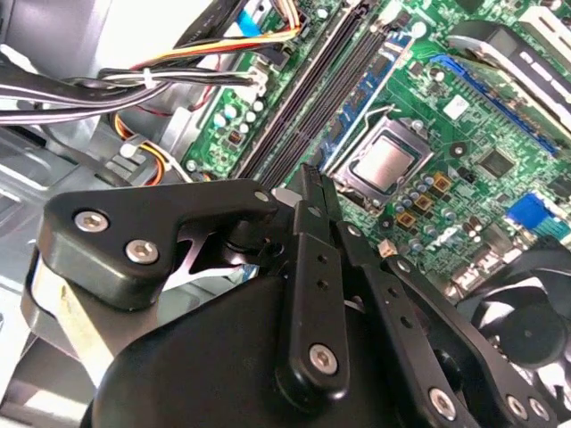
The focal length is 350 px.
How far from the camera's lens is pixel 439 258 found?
29.4cm

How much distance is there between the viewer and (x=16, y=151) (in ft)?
0.801

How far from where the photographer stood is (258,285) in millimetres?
85

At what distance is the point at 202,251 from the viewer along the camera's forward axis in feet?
0.364

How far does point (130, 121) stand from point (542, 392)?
307mm

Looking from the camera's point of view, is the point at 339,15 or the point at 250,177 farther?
the point at 250,177

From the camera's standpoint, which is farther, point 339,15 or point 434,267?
point 434,267

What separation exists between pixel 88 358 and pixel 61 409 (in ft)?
0.604

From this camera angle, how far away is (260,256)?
11.3 cm

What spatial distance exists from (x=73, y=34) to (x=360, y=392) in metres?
0.273

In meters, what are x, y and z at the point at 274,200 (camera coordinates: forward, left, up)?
(0.123, 0.003, 0.004)

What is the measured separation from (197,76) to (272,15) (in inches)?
2.61

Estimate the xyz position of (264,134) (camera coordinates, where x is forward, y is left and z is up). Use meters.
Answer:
(0.225, 0.013, 0.049)

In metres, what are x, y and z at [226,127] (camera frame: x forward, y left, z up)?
(0.242, 0.040, 0.057)

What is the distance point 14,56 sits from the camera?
0.185 m

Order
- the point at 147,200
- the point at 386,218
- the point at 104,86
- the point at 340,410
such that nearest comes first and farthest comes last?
1. the point at 340,410
2. the point at 147,200
3. the point at 104,86
4. the point at 386,218

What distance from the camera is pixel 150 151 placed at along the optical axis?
0.761 feet

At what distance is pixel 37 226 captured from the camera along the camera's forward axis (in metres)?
0.160

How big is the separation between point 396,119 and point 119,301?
20.9 centimetres

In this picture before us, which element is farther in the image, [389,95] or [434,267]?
[434,267]

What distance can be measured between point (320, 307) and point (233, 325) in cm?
1.9

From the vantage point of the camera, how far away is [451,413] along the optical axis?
0.066 meters

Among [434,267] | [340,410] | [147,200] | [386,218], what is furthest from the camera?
[434,267]
